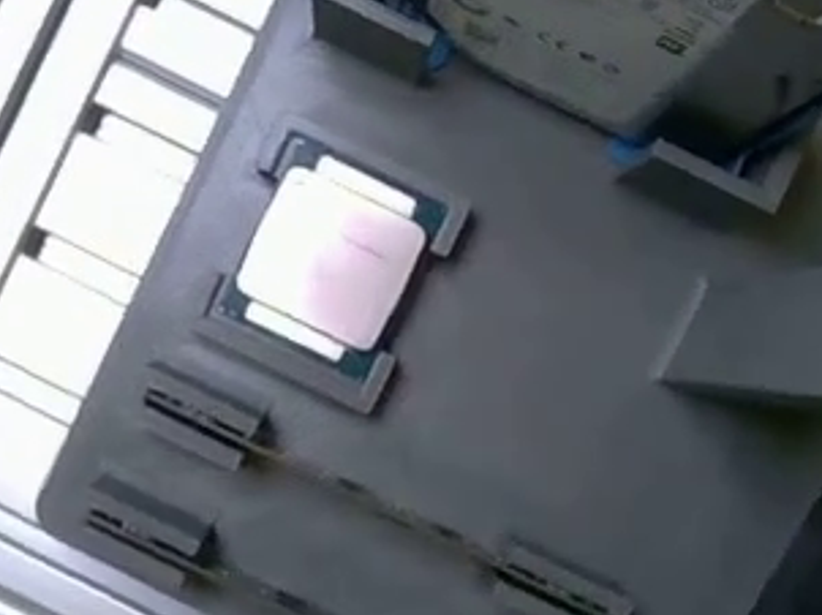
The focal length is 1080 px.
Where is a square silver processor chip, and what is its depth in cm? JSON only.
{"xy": [330, 259], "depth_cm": 28.9}
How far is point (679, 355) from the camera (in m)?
0.295
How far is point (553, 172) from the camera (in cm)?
29.9
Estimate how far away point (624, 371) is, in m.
0.300
